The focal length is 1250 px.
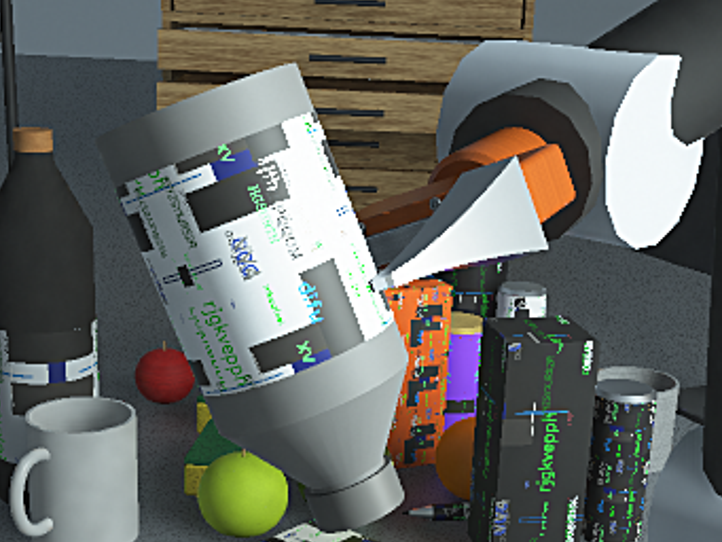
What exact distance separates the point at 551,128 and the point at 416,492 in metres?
0.625

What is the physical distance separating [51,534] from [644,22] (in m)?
0.617

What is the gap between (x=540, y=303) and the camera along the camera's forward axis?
130.3 cm

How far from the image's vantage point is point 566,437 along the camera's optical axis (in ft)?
3.092

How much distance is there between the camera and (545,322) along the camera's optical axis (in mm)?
975

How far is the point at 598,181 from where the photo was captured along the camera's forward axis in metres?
0.550

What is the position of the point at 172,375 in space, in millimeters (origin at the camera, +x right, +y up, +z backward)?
(-194, -108, -1287)

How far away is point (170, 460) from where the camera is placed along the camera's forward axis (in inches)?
45.83

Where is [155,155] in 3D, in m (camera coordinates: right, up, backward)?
(-0.057, 0.032, -0.355)

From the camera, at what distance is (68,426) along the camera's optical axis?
1022 millimetres

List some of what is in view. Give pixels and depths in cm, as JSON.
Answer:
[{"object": "mug", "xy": [79, 477], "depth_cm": 95.1}, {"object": "bottle", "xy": [269, 284], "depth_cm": 35.7}]

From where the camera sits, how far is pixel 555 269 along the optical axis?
1.992 metres

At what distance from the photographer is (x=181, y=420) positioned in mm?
1269
